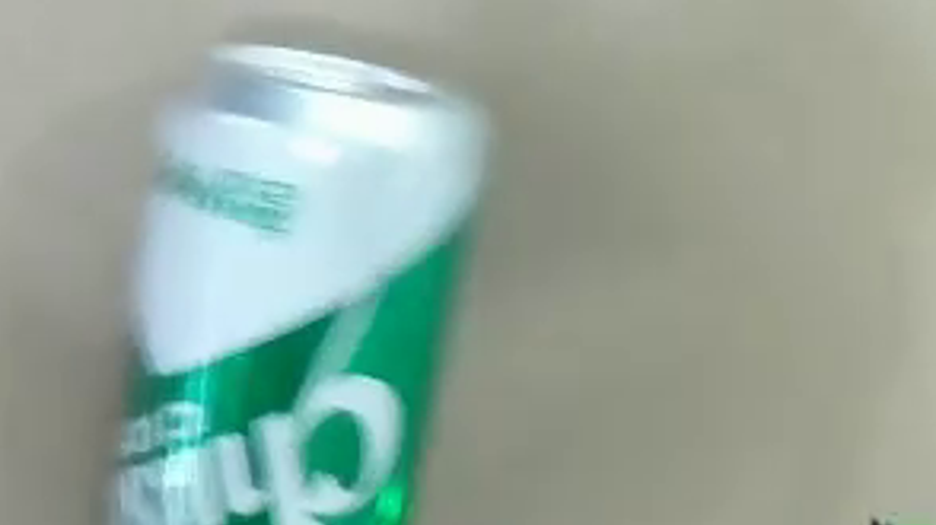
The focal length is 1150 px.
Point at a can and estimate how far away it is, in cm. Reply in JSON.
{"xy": [310, 205], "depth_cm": 15.9}
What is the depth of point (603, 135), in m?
0.213
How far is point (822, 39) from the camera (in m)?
0.213
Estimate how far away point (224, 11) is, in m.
0.197
